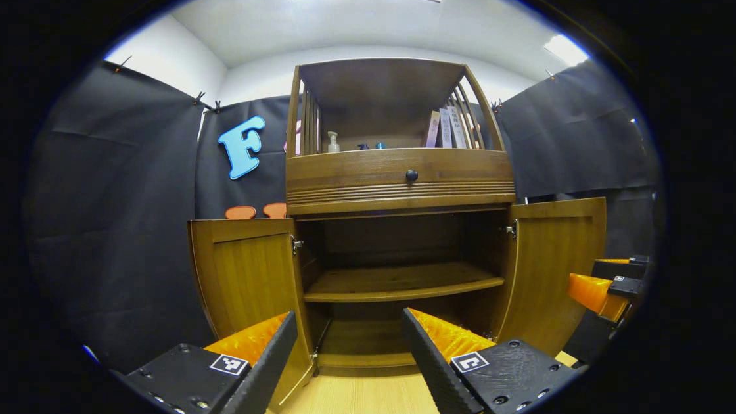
What's the camera depth reading for the spot at pixel (503, 134)? I need it in millimetres.
Answer: 1019 mm
Is it more than 630 mm from the camera to the spot at pixel (472, 275)? Write 1 for yes and 0 for no.
Answer: 0
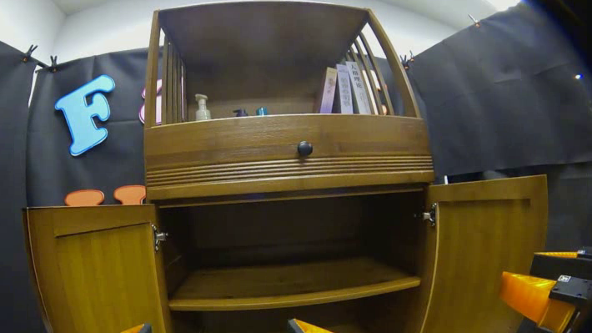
What's the camera depth reading for the spot at pixel (173, 32)? I need it in millimetres.
Answer: 596 mm
Is it more than 800 mm from the camera to the spot at pixel (293, 152)? Write 1 for yes and 0 for no.
Answer: 0
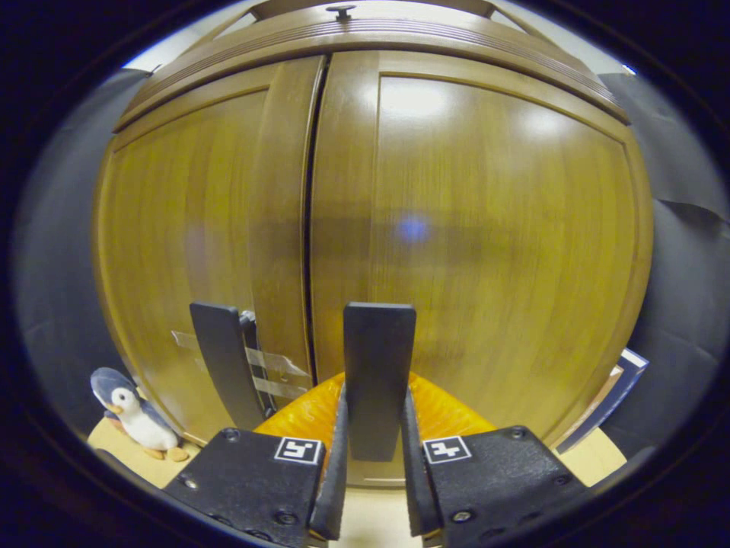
What's the camera depth reading for the spot at pixel (443, 327)? I need it in millimetres.
Answer: 134 mm
Is it more than 100 mm from the camera to the spot at pixel (466, 375)? Write 1 for yes and 0 for no.
Answer: 1
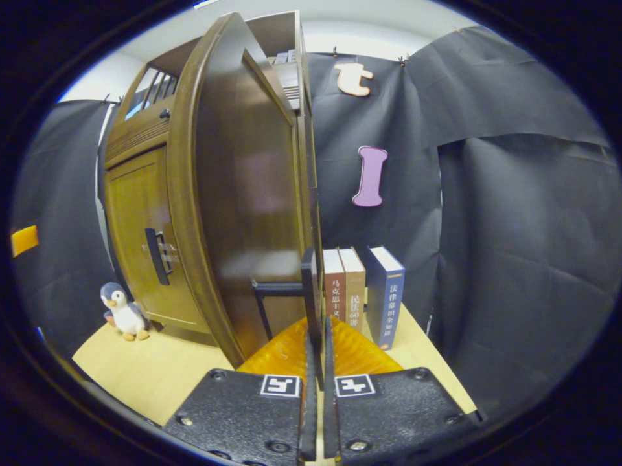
What's the camera depth reading for the spot at pixel (181, 178)? I need it in millimetres.
Answer: 78 mm
Is it more than 54 mm from the camera to the spot at pixel (169, 178)? Write 1 for yes and 0 for no.
Answer: 1
